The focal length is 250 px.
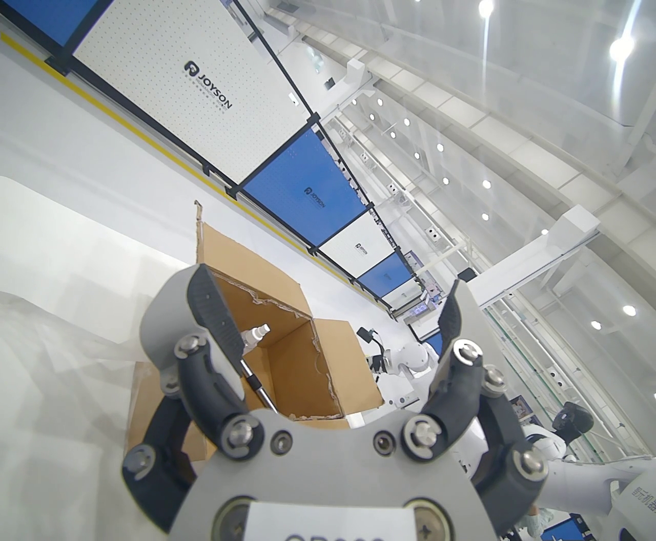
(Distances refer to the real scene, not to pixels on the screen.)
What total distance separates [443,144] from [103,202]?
6930mm

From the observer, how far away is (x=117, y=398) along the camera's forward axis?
1.064 feet

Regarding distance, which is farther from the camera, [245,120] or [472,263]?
[472,263]

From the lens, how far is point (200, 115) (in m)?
1.924

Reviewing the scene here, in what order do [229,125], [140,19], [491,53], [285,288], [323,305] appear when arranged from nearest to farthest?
1. [285,288]
2. [140,19]
3. [229,125]
4. [323,305]
5. [491,53]

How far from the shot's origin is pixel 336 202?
3129 millimetres

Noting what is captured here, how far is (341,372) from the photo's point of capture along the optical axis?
21.75 inches

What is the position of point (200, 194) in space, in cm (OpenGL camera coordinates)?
(-111.0, 64.9, -203.7)

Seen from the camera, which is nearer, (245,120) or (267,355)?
(267,355)

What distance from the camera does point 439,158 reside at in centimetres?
642.7

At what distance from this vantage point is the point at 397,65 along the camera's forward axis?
6003 millimetres

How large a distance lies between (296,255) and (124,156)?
1.906 metres

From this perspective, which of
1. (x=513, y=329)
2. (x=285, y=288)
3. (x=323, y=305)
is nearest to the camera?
(x=285, y=288)

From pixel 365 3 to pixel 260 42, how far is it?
568.3 cm

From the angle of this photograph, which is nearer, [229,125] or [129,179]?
[129,179]

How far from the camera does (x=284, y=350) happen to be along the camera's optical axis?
60.6cm

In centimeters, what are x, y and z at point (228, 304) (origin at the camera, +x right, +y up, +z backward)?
(-20.1, -6.6, -47.5)

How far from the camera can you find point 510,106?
14.637 ft

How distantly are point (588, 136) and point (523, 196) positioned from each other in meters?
1.770

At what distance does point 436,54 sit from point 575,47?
2744 mm

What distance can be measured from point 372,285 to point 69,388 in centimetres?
476.0

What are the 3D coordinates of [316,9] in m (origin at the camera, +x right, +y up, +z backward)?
(-0.388, 6.574, -5.726)

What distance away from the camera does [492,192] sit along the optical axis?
226.38 inches
